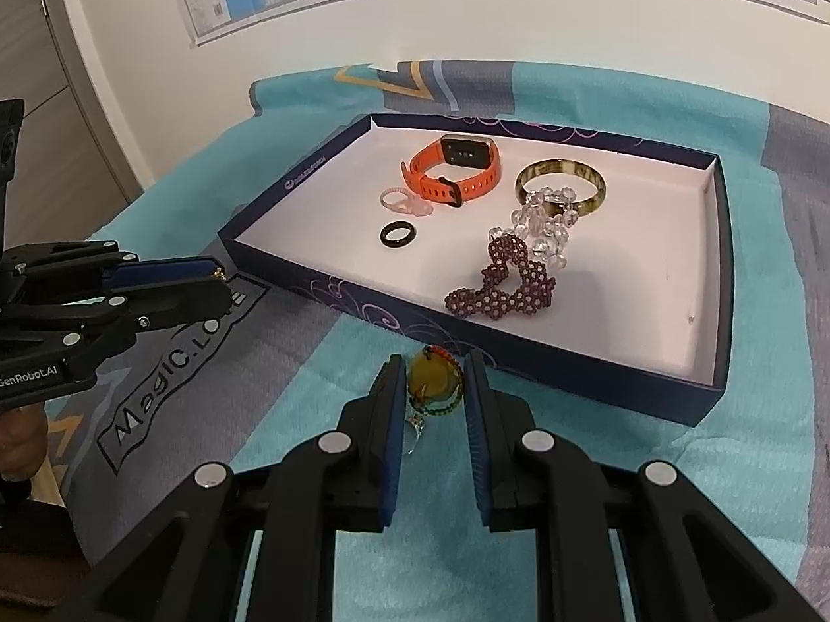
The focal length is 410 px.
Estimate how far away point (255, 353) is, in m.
0.210
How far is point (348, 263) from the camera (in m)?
0.249
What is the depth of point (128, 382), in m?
0.204
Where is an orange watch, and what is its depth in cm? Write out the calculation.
Pixel: (461, 151)
Edge pixels: (411, 190), (497, 149)
Apparent size = √((497 - 411)² + (190 - 149)²) = 95 px
True size ≈ 6.9 cm
Depth = focal length × true size / apparent size = 410 × 6.9 / 95 = 29.8 cm
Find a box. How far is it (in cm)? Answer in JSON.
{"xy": [636, 323], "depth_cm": 17.8}
